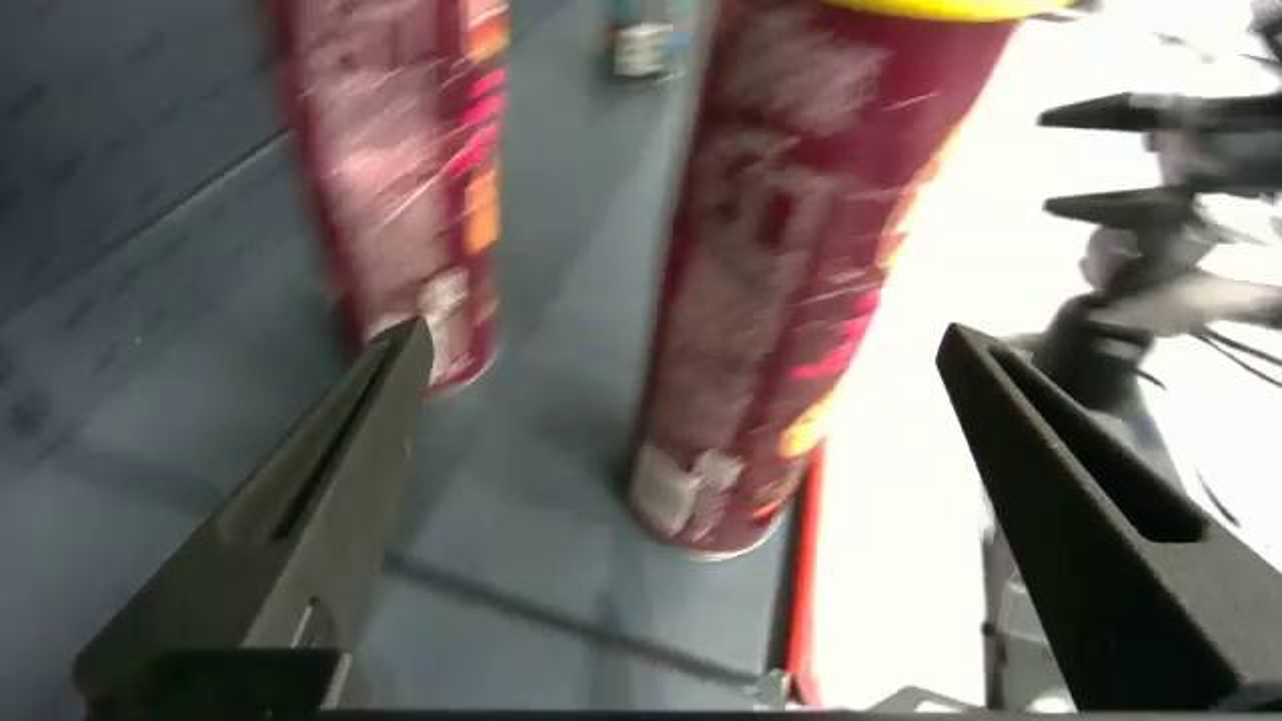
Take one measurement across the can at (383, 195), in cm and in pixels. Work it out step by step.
Physical size: about 6.6 cm
Opposite edges: (309, 195), (497, 195)
Size in pixels = 497 - 309 = 188 px
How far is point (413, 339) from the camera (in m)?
0.116
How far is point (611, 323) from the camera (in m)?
0.340
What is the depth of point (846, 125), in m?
0.134
